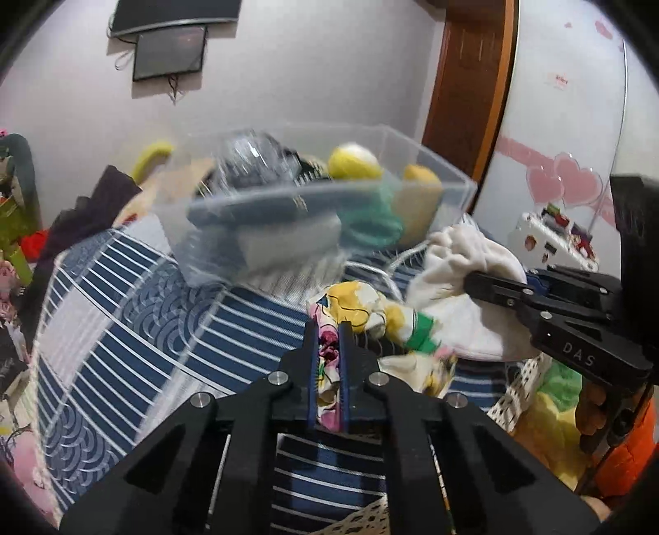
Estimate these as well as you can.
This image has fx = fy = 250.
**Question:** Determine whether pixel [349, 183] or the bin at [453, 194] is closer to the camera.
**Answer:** Should be pixel [349, 183].

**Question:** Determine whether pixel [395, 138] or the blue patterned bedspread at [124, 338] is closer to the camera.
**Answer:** Should be the blue patterned bedspread at [124, 338].

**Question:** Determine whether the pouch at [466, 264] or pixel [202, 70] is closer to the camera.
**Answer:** Should be the pouch at [466, 264].

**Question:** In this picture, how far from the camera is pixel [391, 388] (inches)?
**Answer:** Approximately 2.8 in.

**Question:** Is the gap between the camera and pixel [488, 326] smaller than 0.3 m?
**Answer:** yes

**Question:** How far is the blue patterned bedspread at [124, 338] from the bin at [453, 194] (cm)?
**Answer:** They're about 28.0 cm apart.

